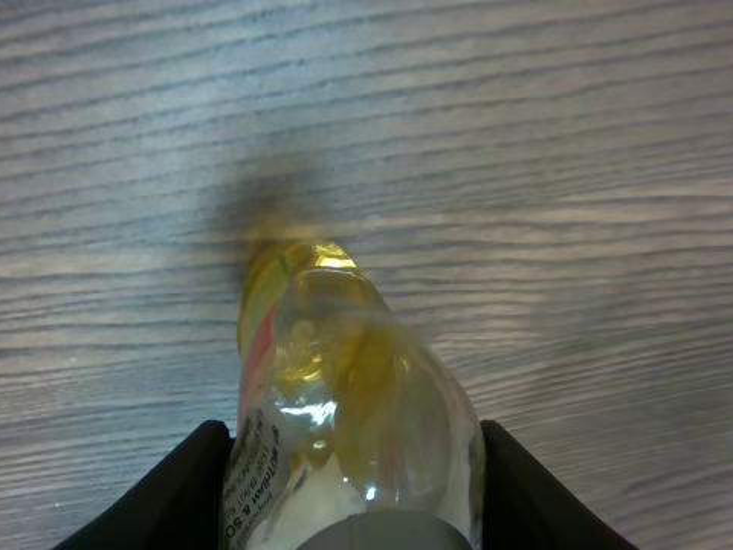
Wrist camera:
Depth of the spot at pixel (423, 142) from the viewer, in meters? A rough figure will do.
0.22 m

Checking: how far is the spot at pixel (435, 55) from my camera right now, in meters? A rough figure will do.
0.21 m

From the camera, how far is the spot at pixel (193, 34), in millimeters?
189 mm

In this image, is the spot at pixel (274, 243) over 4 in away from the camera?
yes

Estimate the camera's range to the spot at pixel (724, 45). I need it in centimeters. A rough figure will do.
24 cm

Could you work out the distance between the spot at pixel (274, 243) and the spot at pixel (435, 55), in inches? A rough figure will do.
4 in

